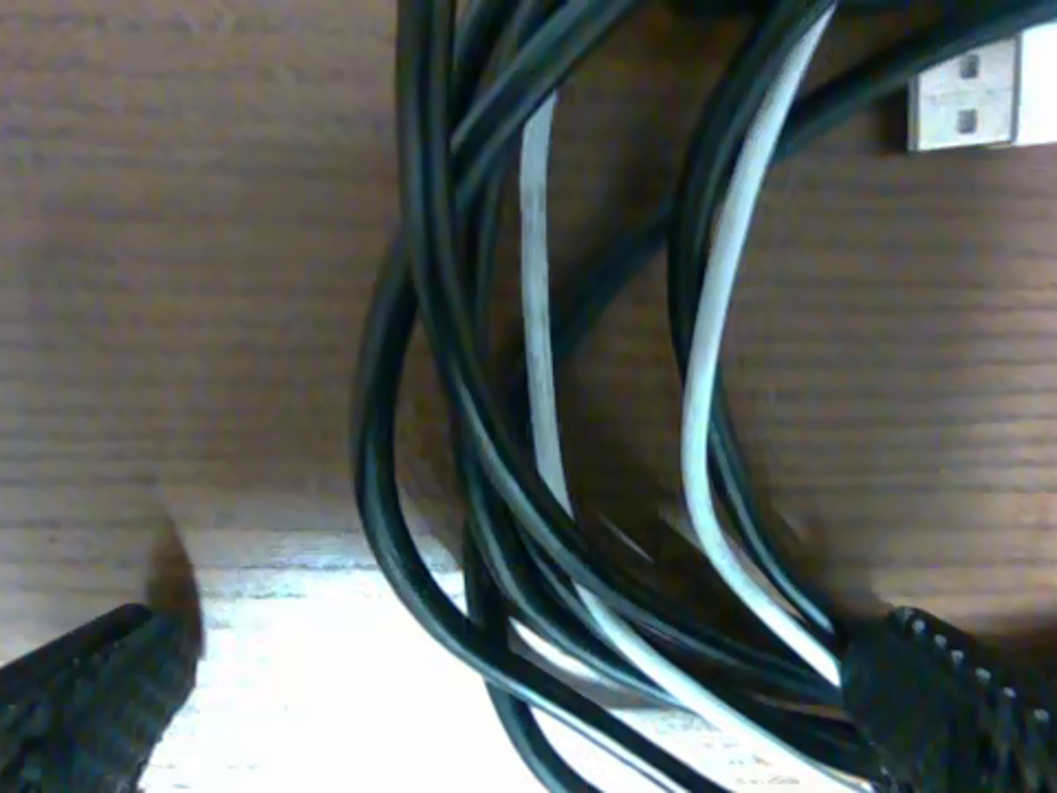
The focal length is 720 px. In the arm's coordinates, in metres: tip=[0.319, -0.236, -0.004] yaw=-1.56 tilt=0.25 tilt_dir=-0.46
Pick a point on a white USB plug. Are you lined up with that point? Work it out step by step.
White USB plug: at (1038, 89)
Going straight down, the gripper lands at: (515, 650)
Error right in the image ≈ 0.062 m
Error up in the image ≈ 0.071 m
Image right, in the arm's axes = (cos(yaw), sin(yaw)) = (cos(-1.56), sin(-1.56)) = (0.011, -1.000)
Image up, in the arm's axes = (-sin(yaw), cos(yaw)) = (1.000, 0.011)
Move = error right × image right + error up × image up = 0.062 × (0.011, -1.000) + 0.071 × (1.000, 0.011) = (0.072, -0.061) m
New position = tip + move = (0.319, -0.236) + (0.072, -0.061) = (0.391, -0.297) m
Distance to move = √(0.072² + (-0.061)²) = 0.094 m
Lined up (within 0.02 m)? 0.094 ≥ 0.02, so no
